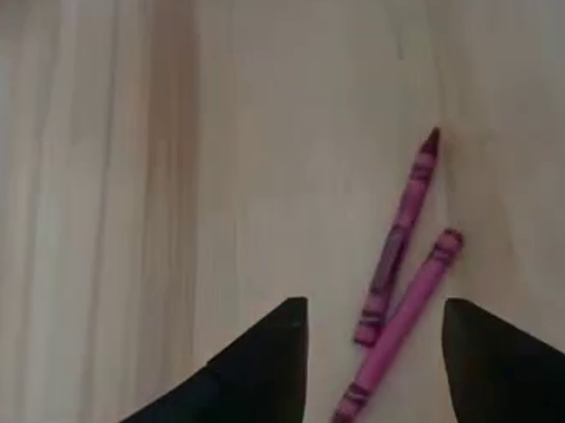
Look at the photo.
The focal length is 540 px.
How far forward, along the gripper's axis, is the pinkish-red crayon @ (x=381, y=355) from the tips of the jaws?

7.4 centimeters from the fingertips.

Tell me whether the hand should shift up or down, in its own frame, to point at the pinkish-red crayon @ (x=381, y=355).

You'd move down.

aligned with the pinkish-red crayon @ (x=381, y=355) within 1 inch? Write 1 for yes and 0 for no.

0

